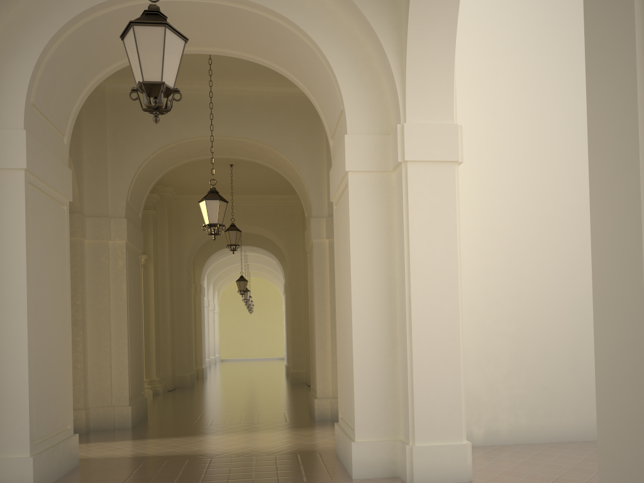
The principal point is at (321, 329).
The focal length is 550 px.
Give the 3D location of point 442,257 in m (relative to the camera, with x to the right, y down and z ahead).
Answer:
(1.34, -0.80, 6.14)

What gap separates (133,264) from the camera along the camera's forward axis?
11.1m

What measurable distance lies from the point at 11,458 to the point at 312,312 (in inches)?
255

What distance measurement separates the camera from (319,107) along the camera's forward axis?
763 centimetres

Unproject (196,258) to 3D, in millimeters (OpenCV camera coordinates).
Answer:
(-5341, -3004, 23446)

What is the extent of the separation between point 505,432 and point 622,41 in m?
6.44

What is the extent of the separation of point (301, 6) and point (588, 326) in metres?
5.91

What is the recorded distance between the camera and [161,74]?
405cm

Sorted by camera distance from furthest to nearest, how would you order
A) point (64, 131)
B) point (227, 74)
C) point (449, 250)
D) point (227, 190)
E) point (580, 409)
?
point (227, 190) → point (227, 74) → point (580, 409) → point (64, 131) → point (449, 250)

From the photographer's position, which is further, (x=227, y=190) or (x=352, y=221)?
(x=227, y=190)

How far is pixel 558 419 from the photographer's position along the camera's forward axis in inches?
321

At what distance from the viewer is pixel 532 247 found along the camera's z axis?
8.14 meters

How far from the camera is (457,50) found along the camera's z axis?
26.5 ft

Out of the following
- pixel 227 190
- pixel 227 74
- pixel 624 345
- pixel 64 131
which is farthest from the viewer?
pixel 227 190

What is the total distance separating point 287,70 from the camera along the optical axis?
7.57 metres

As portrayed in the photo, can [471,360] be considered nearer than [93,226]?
Yes

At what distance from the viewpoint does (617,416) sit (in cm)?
250

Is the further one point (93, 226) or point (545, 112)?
point (93, 226)

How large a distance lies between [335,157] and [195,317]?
17.2 meters

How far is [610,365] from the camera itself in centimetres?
254

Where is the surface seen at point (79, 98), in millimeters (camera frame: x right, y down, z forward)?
(-3247, -3093, 7377)

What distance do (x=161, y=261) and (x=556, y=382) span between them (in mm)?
13421

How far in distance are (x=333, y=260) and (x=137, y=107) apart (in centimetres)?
477
